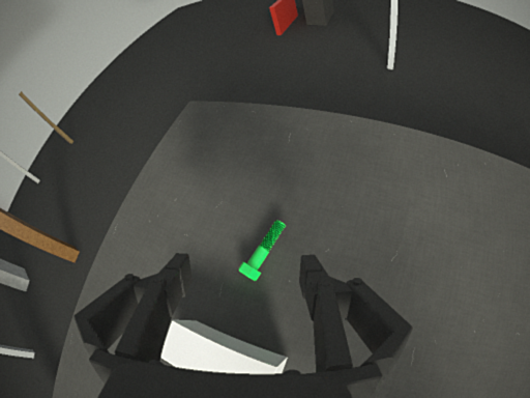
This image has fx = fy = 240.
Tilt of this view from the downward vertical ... 31°
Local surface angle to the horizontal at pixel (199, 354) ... 0°
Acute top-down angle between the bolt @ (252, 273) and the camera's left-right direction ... 56°
